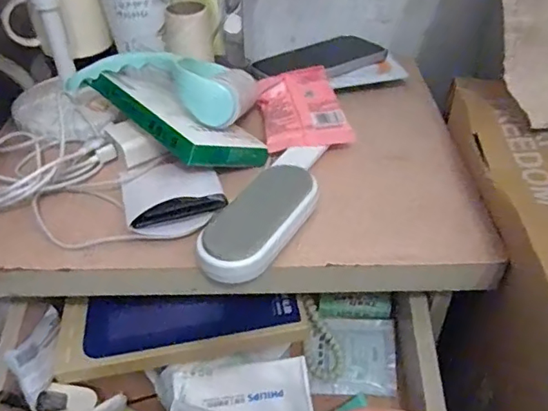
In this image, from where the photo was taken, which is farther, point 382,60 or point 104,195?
point 382,60

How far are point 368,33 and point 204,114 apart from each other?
0.324 m

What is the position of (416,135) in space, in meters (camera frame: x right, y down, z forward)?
(0.140, -0.069, 0.504)

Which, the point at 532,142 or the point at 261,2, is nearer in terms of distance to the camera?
the point at 532,142

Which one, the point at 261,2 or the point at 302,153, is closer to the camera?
the point at 302,153

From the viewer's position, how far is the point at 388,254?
385 mm

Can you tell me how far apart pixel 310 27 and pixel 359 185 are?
289 millimetres

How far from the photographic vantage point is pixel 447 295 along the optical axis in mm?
446

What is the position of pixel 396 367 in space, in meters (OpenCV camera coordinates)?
(0.117, 0.155, 0.491)

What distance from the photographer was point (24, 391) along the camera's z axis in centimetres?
43.3

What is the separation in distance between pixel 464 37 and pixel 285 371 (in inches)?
18.36

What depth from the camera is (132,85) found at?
465 millimetres

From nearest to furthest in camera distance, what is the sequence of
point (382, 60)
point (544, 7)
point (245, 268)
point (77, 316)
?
point (245, 268), point (544, 7), point (77, 316), point (382, 60)

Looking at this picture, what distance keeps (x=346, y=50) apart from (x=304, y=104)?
178 millimetres

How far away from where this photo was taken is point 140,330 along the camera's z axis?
19.05 inches

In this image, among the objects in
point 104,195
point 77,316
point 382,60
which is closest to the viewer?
point 104,195

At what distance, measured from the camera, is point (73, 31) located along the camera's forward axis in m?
0.546

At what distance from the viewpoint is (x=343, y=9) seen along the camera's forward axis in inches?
25.12

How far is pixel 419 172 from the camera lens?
0.459 m

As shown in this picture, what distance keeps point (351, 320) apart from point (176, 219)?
0.753 ft

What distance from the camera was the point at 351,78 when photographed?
0.563 metres

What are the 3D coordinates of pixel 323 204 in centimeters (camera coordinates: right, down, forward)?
(4.1, -0.1, 42.6)

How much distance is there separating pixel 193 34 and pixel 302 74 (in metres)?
0.115
